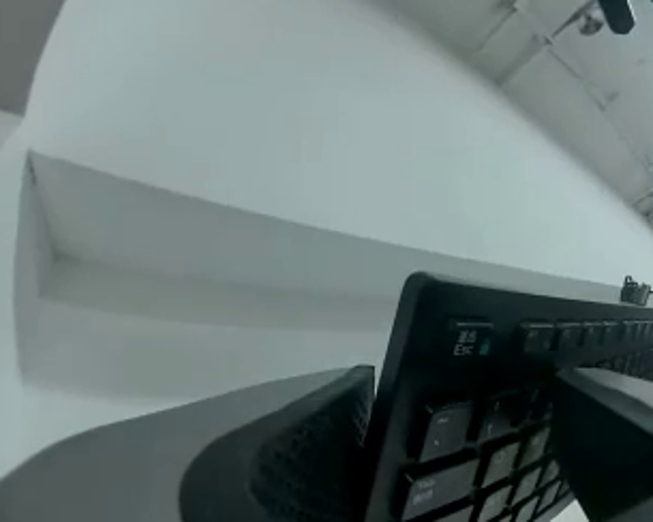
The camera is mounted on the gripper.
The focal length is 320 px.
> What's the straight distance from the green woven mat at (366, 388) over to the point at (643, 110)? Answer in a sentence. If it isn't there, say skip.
skip
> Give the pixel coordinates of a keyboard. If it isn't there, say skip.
(467, 405)
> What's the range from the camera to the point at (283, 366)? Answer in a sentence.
The camera's distance to the point at (283, 366) comes out to 0.450 m.
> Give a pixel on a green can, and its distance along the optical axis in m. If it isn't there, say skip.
skip
